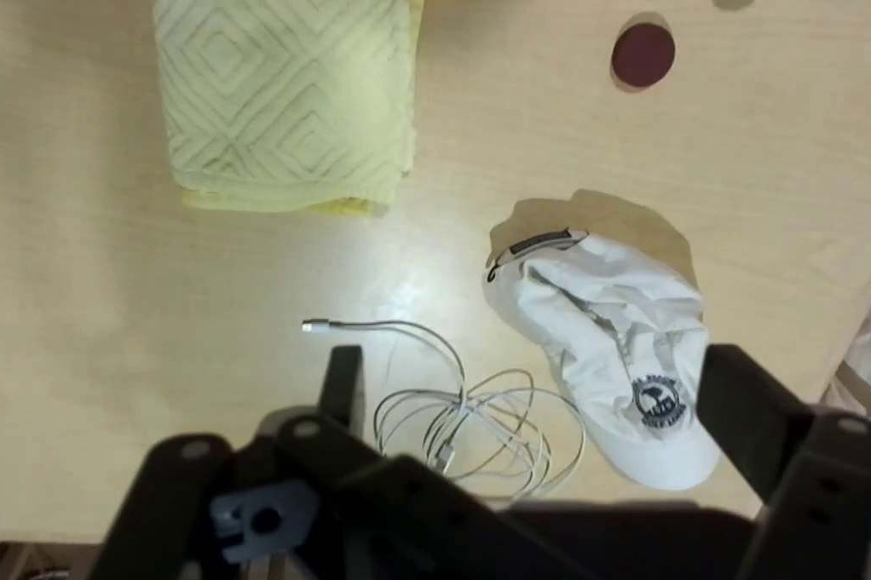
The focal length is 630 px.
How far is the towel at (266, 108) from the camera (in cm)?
42.2
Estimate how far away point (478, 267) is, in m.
0.500
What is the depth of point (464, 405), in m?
0.567
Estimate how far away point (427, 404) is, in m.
0.563
